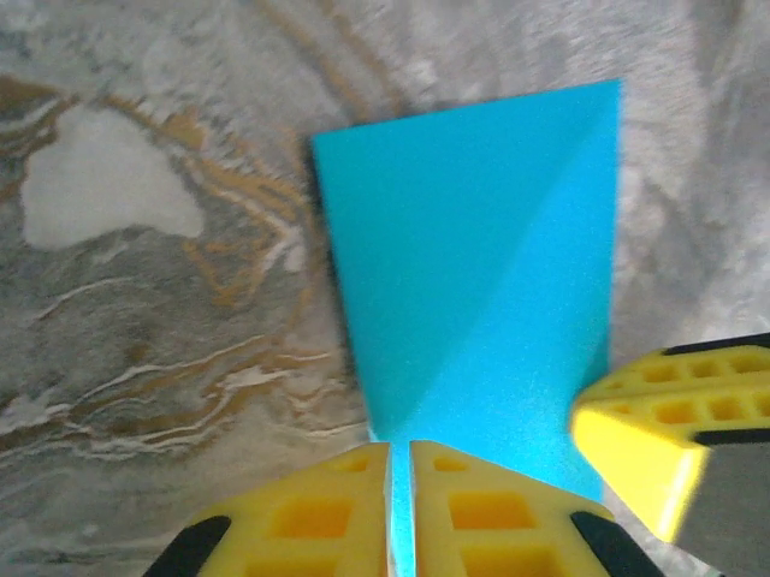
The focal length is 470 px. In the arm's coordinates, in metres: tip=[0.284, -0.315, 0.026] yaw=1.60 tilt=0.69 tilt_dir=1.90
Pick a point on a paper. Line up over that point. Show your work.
Paper: pixel (481, 241)
Spot straight below the gripper: (367, 443)
Gap right in the picture ≈ 0.032 m
Gap up in the picture ≈ 0.040 m
Picture right, in the arm's axes = (cos(yaw), sin(yaw)) = (cos(1.60), sin(1.60)) = (-0.029, 1.000)
Picture up, in the arm's axes = (-sin(yaw), cos(yaw)) = (-1.000, -0.029)
Move = gap right × picture right + gap up × picture up = 0.032 × (-0.029, 1.000) + 0.040 × (-1.000, -0.029) = (-0.041, 0.031) m
New position = tip + move = (0.284, -0.315) + (-0.041, 0.031) = (0.243, -0.284) m
Distance to move = √((-0.041)² + 0.031²) = 0.051 m
Lined up before moving (within 0.02 m)? 0.051 ≥ 0.02, so no
